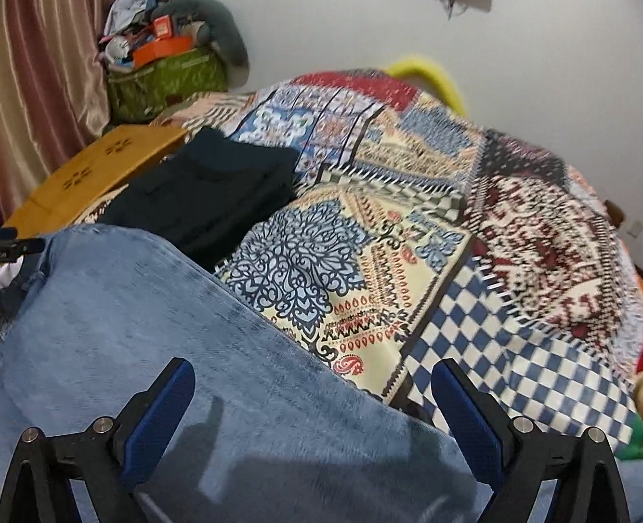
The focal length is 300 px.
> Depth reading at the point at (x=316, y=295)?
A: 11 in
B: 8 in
B
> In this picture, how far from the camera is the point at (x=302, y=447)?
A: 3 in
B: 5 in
B
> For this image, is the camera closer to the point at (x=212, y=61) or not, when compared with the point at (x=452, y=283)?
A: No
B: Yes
A
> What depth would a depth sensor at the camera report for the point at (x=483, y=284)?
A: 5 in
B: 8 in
B
